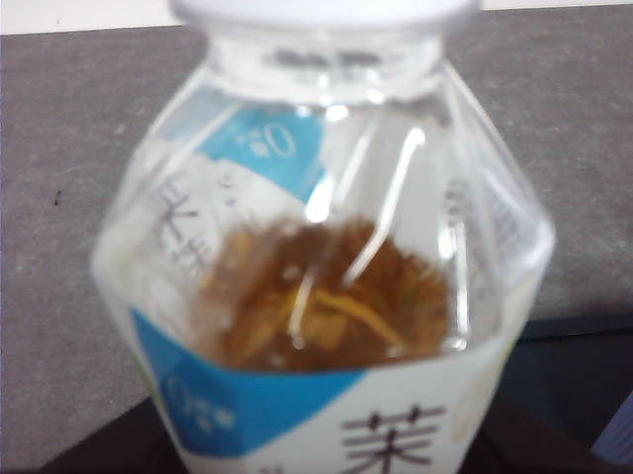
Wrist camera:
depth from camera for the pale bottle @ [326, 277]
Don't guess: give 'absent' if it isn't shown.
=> It's roughly 27.4 centimetres from the lens.
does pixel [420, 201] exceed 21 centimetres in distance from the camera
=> yes
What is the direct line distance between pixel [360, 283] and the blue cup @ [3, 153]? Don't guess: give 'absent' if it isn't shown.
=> absent
